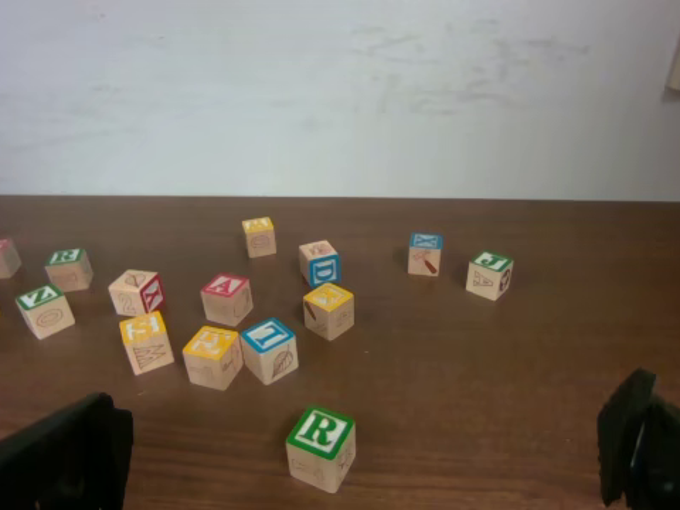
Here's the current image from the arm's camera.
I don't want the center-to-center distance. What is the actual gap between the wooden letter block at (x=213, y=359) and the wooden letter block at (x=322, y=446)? 3.1 in
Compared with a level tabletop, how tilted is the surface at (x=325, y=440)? 2 degrees
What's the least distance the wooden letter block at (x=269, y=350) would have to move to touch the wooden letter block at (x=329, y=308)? 1.3 in
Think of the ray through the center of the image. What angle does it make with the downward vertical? 60 degrees
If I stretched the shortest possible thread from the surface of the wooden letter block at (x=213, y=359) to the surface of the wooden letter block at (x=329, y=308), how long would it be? 2.4 in
